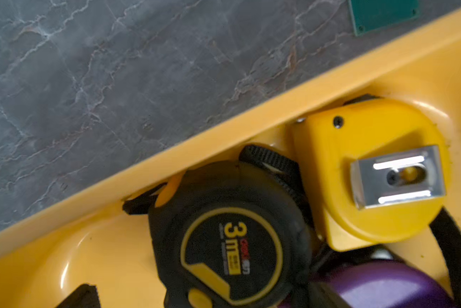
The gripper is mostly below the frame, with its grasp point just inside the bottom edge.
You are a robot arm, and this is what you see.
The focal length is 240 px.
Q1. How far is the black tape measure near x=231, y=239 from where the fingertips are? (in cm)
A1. 2.7 cm

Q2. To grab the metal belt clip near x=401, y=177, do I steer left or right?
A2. Right

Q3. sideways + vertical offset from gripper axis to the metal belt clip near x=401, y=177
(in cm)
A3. Right by 8.2 cm / up by 4.1 cm

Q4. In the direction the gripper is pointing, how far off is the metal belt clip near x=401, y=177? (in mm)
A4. 21 mm

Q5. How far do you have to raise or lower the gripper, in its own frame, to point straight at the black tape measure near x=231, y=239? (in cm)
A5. Up by 2.2 cm

